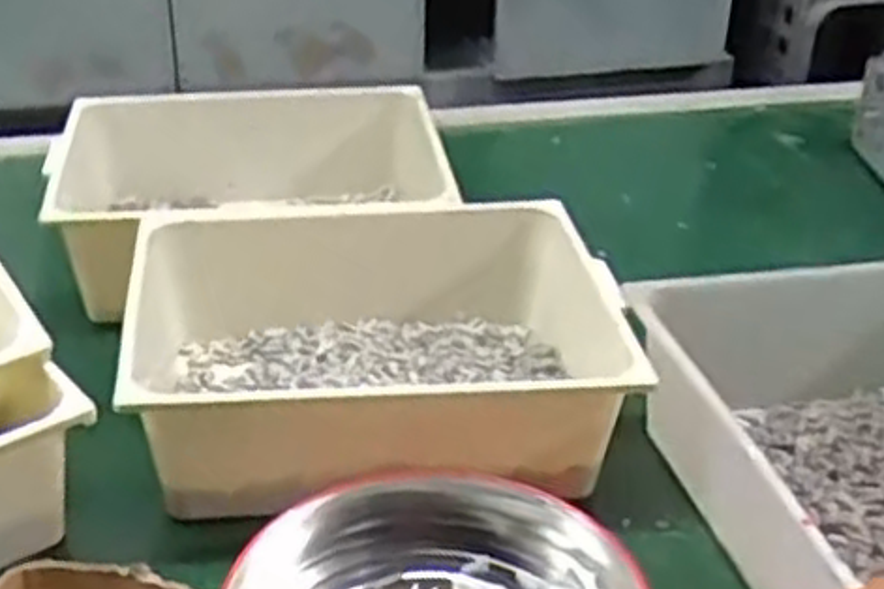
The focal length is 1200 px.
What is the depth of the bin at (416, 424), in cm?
93.3
